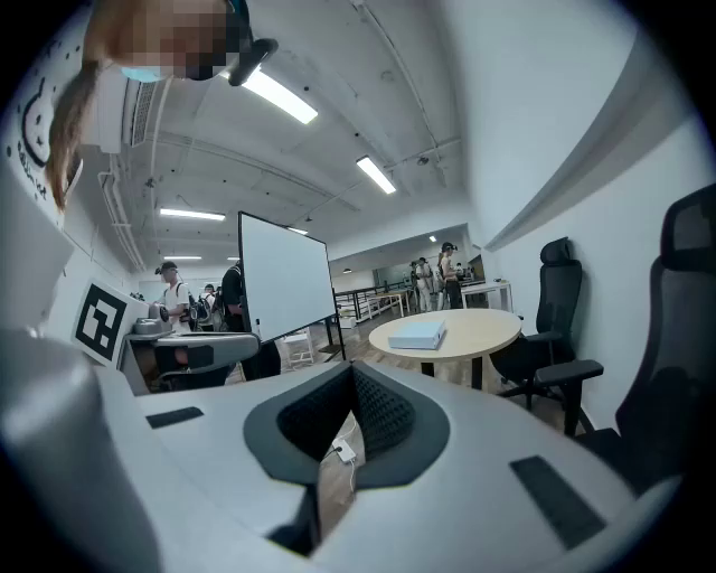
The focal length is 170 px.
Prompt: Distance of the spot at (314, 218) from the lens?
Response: 210.7 inches

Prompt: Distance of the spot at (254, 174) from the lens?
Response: 110.2 inches

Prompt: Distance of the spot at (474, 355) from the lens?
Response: 22.7 inches

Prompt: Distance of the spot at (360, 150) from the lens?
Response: 101.0 inches

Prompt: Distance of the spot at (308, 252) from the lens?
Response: 67.4 inches

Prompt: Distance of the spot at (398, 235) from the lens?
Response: 167.9 inches

